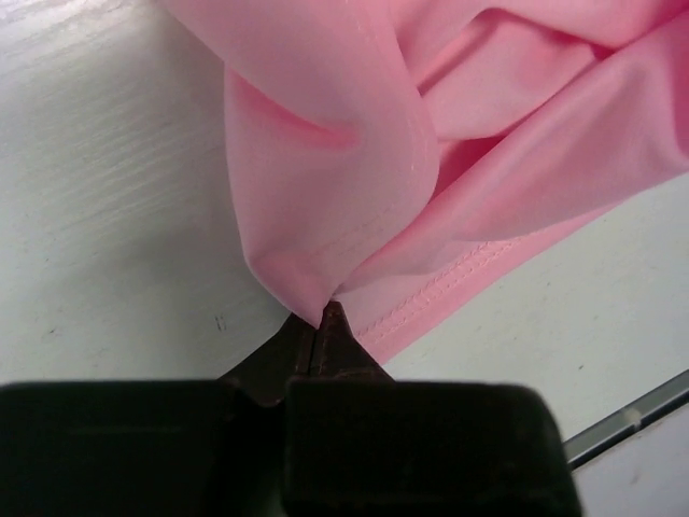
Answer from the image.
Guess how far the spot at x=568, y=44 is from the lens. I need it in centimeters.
It's about 12.4 centimeters away.

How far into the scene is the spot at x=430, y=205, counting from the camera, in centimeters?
About 13.5 centimeters from the camera.

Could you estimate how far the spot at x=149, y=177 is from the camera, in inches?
It's 4.4 inches away.

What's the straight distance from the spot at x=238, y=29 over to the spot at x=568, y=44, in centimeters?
Just about 9.7 centimeters.

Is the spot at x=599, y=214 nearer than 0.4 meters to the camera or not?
yes

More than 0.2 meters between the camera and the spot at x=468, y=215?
no

